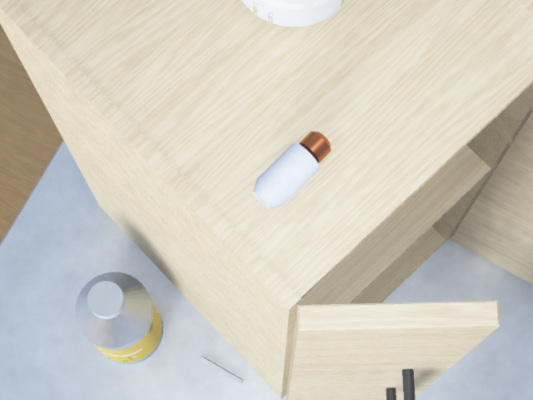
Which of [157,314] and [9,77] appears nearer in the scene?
[157,314]

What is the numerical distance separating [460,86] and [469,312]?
13.2cm

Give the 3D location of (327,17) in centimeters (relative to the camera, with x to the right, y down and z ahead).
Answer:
(3.6, -10.7, 68.3)

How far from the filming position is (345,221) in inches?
25.61

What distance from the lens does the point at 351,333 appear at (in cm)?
65.1

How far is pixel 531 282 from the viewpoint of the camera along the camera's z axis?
113.6 centimetres

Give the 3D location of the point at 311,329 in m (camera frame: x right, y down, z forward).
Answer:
(0.025, 0.071, 0.635)

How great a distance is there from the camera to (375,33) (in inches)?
26.79

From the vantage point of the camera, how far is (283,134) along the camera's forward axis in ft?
2.179

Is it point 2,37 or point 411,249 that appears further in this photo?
point 2,37

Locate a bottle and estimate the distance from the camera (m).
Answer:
(119,317), 0.988 m

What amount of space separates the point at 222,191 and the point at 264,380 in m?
0.486

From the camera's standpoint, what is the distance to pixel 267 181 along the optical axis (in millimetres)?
636

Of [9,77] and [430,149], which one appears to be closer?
[430,149]

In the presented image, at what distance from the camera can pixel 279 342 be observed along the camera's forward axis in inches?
30.99

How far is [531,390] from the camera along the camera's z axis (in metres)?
1.115

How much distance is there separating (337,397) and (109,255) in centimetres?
29.0

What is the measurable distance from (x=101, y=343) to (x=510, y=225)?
0.371 meters
